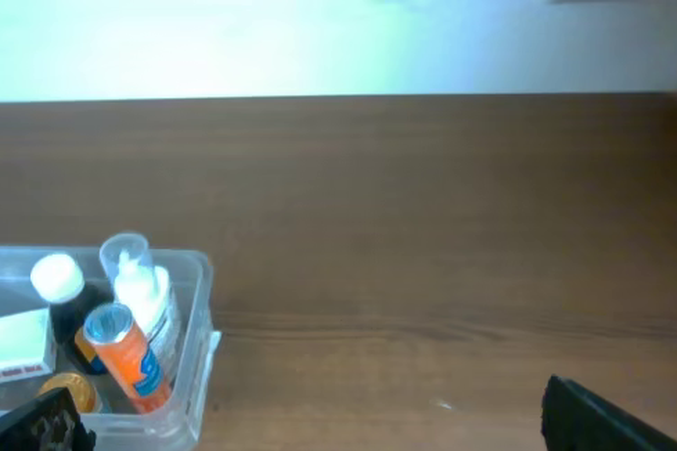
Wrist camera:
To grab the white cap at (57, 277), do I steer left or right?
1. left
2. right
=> 1
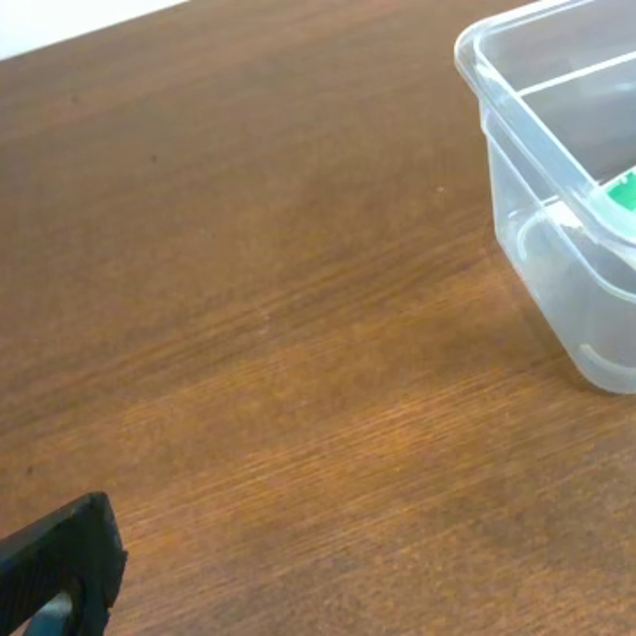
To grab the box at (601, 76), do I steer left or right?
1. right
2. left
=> 1
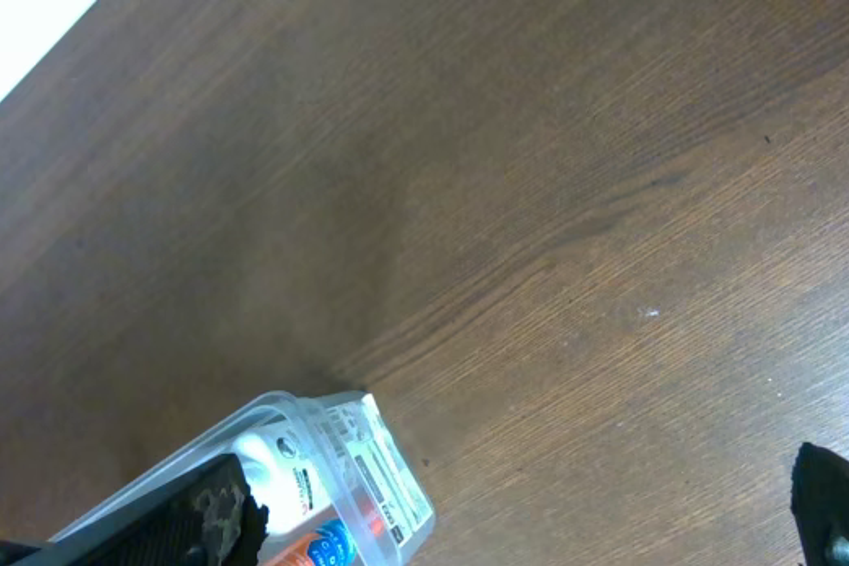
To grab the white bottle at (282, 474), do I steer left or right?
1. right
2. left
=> 2
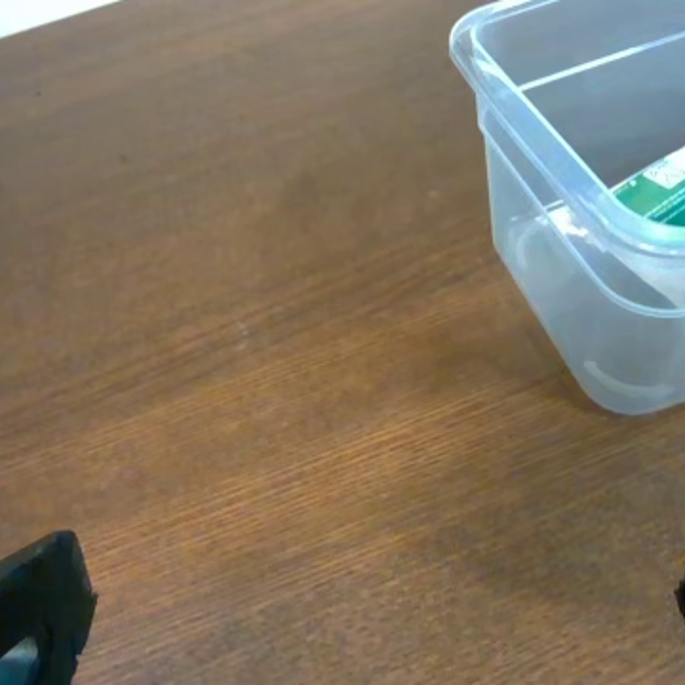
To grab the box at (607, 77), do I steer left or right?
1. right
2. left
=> 1
